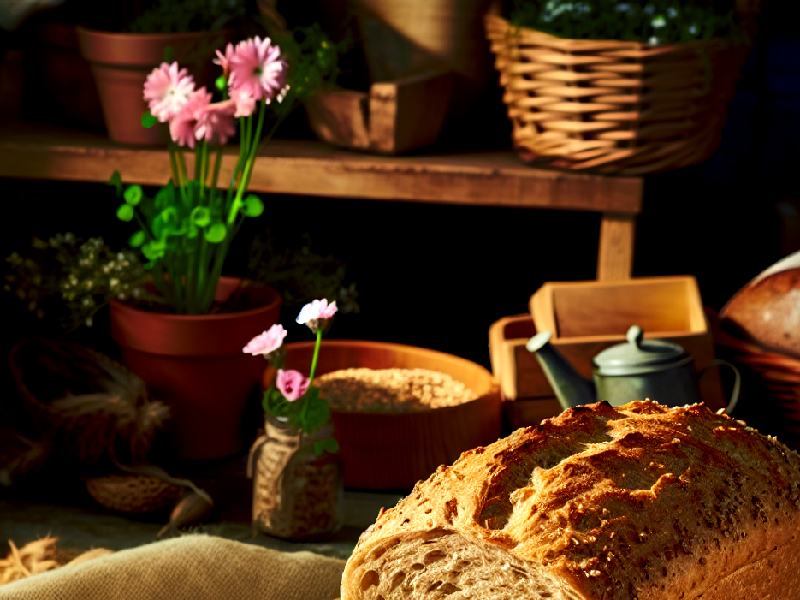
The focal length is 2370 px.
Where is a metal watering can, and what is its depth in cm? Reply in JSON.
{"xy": [628, 373], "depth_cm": 161.2}
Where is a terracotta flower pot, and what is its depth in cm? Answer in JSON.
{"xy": [198, 367], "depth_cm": 175.9}
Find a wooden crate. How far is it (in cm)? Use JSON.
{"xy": [594, 333], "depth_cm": 175.2}
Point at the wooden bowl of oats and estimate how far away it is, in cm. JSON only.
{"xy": [399, 406], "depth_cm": 171.4}
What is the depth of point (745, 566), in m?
1.267
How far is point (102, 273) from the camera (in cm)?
179.0
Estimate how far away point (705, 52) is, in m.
1.735
